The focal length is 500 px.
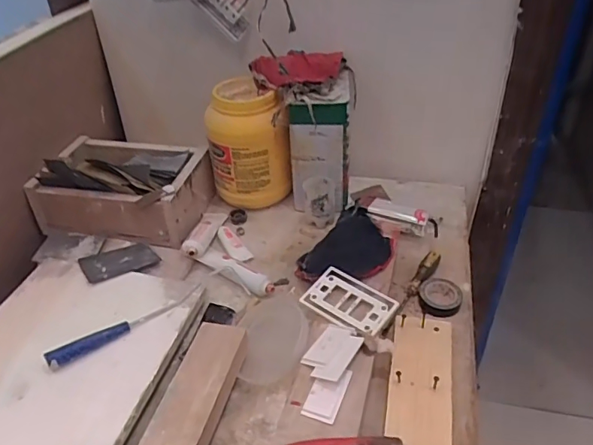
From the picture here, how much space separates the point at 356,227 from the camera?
82.4 centimetres

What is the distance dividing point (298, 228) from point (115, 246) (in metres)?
0.332

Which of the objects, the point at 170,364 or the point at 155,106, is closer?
the point at 170,364

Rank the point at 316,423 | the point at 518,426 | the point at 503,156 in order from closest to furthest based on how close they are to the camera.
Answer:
the point at 316,423 → the point at 503,156 → the point at 518,426

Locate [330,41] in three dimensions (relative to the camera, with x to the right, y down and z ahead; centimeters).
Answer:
(6.4, -34.0, 93.7)

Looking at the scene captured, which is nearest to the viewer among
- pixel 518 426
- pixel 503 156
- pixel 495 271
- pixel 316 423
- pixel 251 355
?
pixel 316 423

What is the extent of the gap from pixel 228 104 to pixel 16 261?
474 millimetres

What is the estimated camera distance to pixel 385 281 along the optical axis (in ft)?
2.539

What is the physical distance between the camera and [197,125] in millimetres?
1103

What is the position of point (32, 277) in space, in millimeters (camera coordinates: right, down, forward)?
(-429, 90, 811)

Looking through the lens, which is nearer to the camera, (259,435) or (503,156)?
(259,435)

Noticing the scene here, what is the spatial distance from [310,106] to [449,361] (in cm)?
45.9

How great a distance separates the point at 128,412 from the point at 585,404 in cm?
162.2

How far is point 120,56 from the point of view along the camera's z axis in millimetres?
1032

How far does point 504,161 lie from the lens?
1.045 meters

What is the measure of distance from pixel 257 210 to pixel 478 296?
0.649 meters

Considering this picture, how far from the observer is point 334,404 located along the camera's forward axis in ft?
1.915

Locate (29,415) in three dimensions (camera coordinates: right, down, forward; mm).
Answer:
(-330, 238, 615)

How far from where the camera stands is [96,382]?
0.642m

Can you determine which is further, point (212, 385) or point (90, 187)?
point (90, 187)

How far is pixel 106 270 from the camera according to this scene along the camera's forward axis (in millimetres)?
813

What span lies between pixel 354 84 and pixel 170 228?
47.3cm

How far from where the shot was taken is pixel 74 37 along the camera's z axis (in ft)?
3.327
